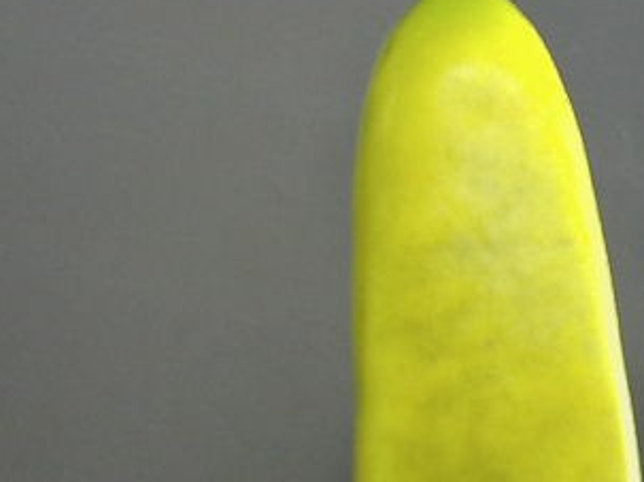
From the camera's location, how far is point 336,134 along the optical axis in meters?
0.363

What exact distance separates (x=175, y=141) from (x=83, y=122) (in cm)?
4.2

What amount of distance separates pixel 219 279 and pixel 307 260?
3.5 centimetres

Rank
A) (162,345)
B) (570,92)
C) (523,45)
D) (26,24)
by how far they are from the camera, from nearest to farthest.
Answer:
(523,45) < (570,92) < (162,345) < (26,24)

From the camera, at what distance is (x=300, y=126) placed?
0.369m

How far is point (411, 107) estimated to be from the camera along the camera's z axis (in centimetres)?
14.6

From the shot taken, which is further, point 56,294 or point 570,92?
point 56,294

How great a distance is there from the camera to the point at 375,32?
362 mm

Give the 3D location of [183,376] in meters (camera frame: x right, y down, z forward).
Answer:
(-0.051, 0.050, 0.377)

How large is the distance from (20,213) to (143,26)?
0.090m

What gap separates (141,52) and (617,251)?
7.88 inches

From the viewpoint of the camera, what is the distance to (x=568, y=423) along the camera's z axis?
12.7cm

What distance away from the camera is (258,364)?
0.367 m

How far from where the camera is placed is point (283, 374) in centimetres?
36.4

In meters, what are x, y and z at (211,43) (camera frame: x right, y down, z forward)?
(-0.043, -0.077, 0.383)

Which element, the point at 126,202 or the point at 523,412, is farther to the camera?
the point at 126,202

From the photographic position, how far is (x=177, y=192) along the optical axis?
1.258ft

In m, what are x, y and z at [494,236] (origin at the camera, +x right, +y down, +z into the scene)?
(0.024, -0.001, 0.135)

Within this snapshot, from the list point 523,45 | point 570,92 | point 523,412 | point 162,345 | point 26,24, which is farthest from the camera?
point 26,24

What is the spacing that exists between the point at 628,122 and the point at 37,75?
0.236m

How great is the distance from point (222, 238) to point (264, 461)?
0.272 feet

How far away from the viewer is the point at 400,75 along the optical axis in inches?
5.94
